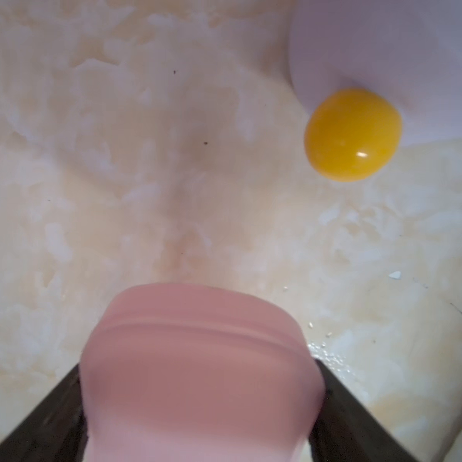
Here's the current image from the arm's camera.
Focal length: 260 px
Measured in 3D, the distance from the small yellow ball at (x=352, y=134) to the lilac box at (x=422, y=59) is 25 millimetres.
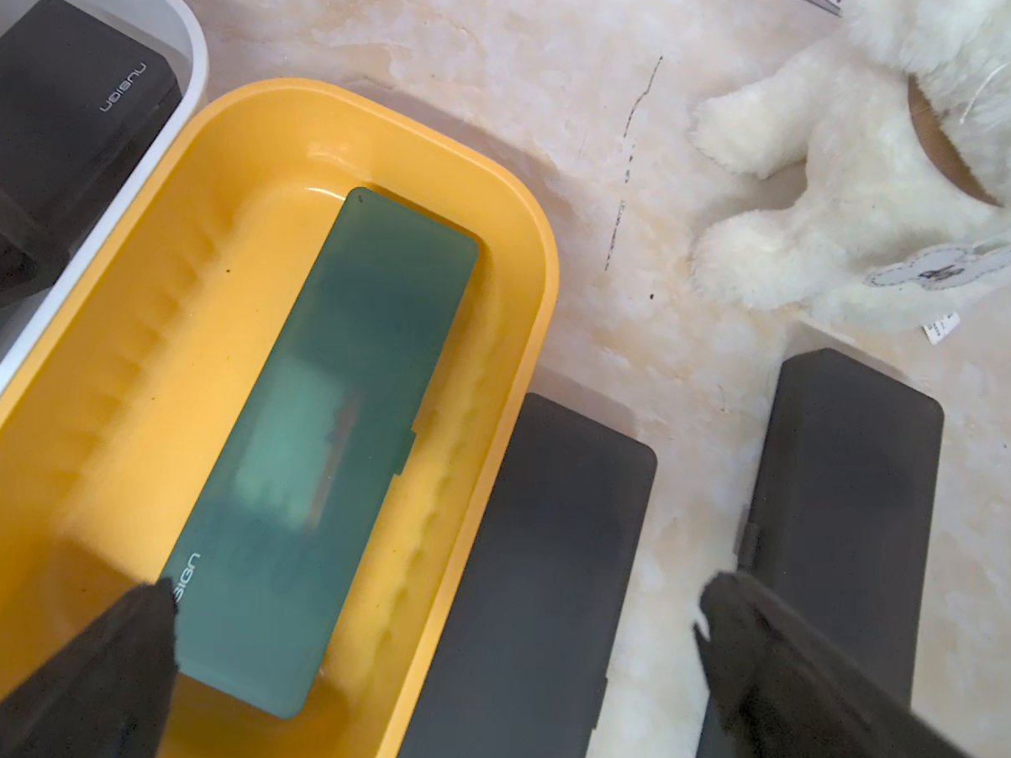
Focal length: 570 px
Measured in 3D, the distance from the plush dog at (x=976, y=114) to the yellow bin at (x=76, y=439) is 341 millimetres.
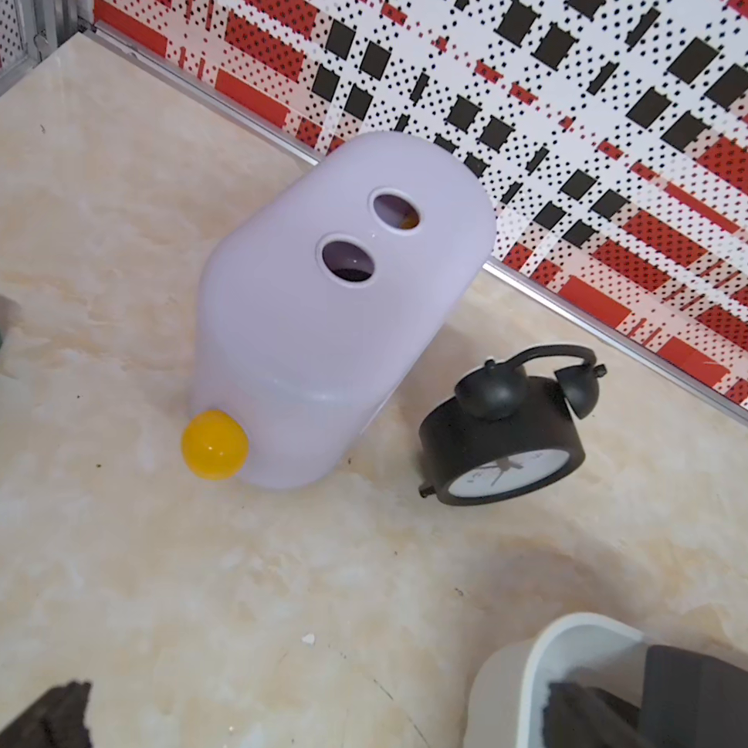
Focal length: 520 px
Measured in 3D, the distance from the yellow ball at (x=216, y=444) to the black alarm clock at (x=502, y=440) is 148 millimetres.
